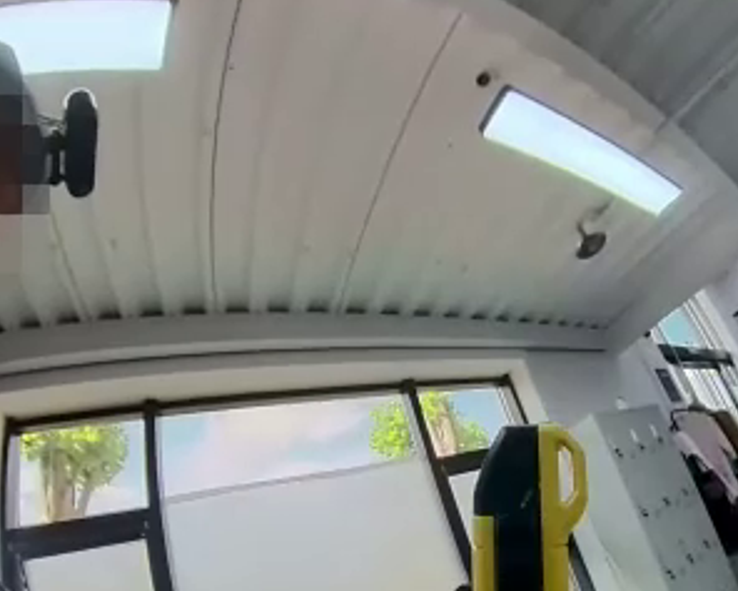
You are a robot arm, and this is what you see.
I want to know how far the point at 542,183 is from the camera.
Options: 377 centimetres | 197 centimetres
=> 197 centimetres
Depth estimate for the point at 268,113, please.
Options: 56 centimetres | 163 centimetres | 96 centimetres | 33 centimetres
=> 163 centimetres
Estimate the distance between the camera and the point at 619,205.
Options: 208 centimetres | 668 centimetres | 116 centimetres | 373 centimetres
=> 208 centimetres
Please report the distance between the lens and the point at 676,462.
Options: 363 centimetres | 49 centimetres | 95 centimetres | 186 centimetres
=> 186 centimetres
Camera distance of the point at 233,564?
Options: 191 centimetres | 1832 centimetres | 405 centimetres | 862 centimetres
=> 191 centimetres
